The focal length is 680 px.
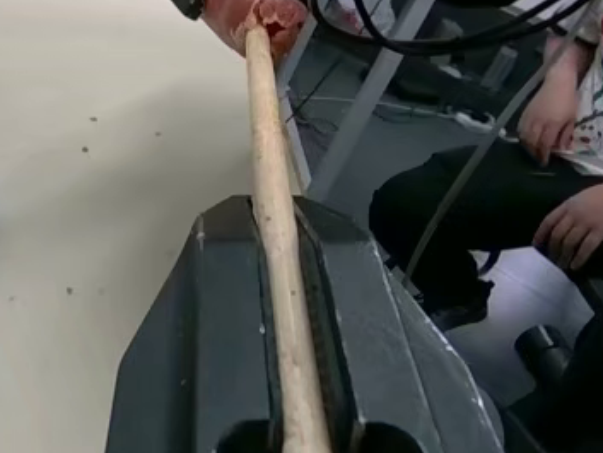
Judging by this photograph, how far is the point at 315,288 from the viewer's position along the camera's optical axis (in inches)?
2.87

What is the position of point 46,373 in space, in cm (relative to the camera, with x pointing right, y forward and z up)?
(-7.7, 20.2, -4.5)

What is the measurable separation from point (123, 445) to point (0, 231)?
0.205 metres

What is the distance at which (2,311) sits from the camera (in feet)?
0.701

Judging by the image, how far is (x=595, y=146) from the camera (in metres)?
1.210

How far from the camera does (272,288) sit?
74 millimetres

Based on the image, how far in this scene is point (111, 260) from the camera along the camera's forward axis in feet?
0.823

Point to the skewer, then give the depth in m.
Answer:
[269, 173], 0.092 m

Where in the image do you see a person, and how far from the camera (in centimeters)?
(595, 105), 119.9 centimeters

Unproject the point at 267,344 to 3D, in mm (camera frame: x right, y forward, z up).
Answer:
(-3, 66, -11)

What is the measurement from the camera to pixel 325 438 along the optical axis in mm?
64

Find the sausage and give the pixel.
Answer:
(255, 4)

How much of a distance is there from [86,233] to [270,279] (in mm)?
199

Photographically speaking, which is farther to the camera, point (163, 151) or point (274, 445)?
point (163, 151)

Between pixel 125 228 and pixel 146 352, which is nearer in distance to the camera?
pixel 146 352

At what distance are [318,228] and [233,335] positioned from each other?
0.062ft

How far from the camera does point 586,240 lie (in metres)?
0.936

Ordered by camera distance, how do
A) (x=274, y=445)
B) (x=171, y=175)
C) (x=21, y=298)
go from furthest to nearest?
(x=171, y=175) > (x=21, y=298) > (x=274, y=445)

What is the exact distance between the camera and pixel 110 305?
23.3 cm

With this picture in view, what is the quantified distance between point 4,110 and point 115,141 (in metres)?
0.054
